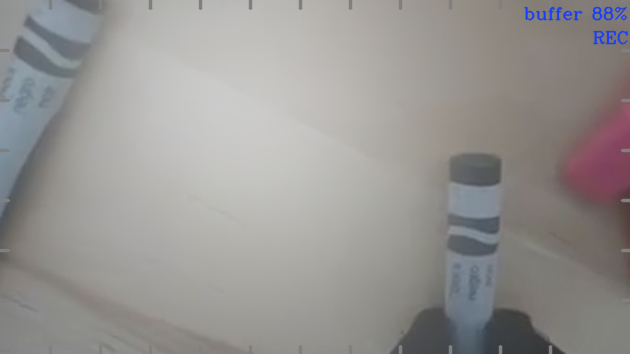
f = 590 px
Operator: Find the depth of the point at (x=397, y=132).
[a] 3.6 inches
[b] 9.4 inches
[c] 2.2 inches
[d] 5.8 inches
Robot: [a] 3.6 inches
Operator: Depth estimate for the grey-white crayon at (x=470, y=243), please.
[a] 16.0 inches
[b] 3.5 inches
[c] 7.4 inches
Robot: [b] 3.5 inches
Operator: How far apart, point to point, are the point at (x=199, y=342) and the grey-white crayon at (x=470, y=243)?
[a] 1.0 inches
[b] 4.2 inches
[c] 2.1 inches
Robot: [c] 2.1 inches
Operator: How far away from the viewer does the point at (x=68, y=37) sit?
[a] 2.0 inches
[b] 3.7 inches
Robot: [b] 3.7 inches
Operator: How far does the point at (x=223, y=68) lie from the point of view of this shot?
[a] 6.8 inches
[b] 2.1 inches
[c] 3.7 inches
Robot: [c] 3.7 inches
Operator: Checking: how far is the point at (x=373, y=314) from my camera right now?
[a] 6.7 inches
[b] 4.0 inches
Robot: [b] 4.0 inches
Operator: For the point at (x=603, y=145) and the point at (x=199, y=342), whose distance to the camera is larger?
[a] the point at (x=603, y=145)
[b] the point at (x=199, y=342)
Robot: [b] the point at (x=199, y=342)
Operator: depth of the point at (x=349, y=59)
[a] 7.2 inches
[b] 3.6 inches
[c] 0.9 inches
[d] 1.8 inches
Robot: [b] 3.6 inches
